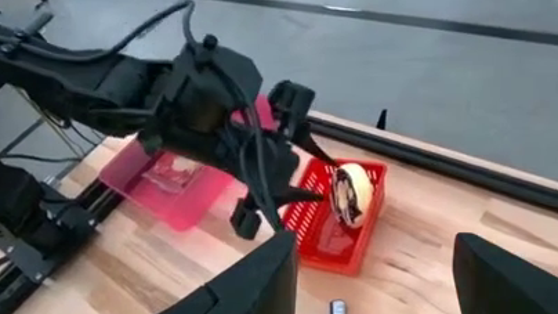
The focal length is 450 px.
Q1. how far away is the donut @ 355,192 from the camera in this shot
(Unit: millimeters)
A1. around 555 millimeters

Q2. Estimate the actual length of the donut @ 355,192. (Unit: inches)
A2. around 3.3 inches

